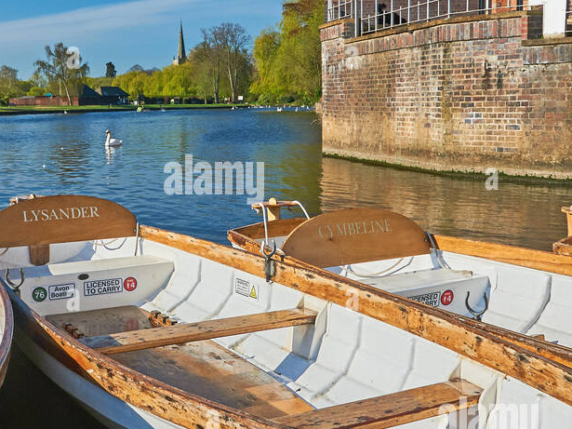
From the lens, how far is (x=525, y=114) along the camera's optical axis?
61.6 feet

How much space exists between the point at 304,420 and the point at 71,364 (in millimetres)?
1734

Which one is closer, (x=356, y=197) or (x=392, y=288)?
(x=392, y=288)

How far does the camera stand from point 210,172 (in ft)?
77.4

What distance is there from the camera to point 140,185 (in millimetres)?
20463

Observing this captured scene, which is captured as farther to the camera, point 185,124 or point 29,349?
point 185,124

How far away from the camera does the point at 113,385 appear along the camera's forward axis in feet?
14.4

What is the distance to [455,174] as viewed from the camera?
20313 millimetres

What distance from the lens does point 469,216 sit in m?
14.8

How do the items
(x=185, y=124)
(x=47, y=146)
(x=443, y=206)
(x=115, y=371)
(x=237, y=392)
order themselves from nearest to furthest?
(x=115, y=371) → (x=237, y=392) → (x=443, y=206) → (x=47, y=146) → (x=185, y=124)

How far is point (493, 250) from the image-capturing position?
270 inches

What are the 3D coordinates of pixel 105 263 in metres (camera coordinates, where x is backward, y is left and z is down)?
(-7.31, 1.81, 0.49)

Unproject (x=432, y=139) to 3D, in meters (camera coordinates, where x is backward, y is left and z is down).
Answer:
(-20.96, -3.98, -2.06)

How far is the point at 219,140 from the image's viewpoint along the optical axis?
3874cm

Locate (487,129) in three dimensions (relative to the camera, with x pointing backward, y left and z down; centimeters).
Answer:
(-1957, -508, -215)

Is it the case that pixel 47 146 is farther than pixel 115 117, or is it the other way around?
pixel 115 117

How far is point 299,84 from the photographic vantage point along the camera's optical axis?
198ft

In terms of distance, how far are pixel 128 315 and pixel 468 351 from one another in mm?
3580

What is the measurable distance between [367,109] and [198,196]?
823 centimetres

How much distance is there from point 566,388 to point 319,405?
172cm

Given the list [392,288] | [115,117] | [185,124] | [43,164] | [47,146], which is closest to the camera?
[392,288]

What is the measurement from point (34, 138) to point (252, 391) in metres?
40.0

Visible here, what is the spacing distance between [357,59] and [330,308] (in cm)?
1993
